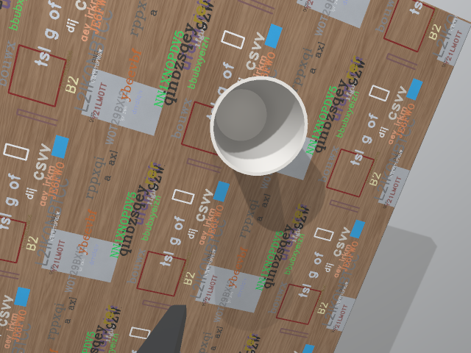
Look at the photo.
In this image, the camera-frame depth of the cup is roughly 0.473 m.
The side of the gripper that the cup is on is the left.
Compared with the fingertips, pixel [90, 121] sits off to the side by 0.190 m to the left.
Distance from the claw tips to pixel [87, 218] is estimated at 0.395 m.
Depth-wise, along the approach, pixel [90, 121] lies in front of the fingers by 0.328 m.
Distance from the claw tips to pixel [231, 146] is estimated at 0.325 m.
